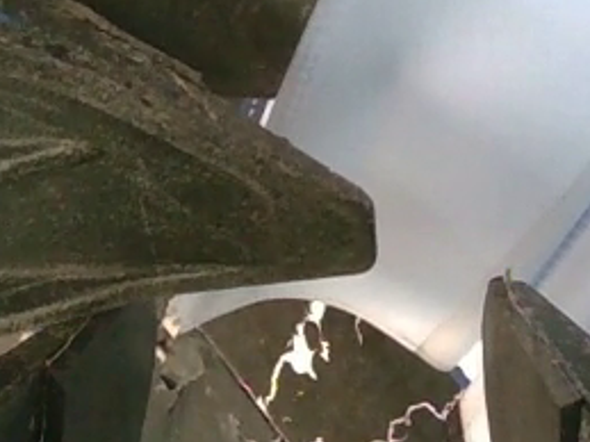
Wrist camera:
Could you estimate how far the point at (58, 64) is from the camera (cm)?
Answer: Around 9.8 cm
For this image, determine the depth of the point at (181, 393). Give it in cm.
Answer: Around 27.6 cm
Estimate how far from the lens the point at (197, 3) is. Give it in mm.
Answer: Around 136 mm
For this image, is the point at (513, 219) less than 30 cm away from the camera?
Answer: Yes
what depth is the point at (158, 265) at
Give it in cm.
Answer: Around 12.0 cm
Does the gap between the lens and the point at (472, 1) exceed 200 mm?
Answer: No
